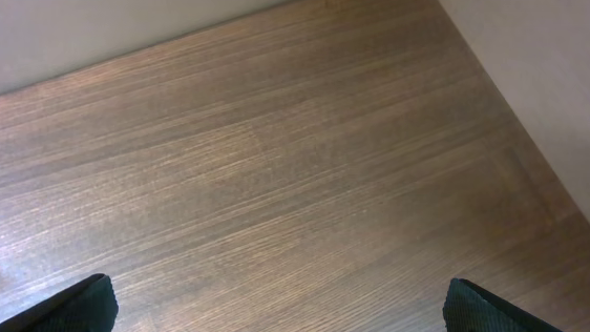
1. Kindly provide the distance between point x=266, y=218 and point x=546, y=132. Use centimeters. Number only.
35.2
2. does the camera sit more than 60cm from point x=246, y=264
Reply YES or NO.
NO
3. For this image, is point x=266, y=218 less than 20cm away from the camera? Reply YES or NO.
NO
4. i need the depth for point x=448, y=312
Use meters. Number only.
0.095
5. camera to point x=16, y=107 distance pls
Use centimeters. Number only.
36.5
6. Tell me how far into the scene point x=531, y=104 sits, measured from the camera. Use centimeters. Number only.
42.5
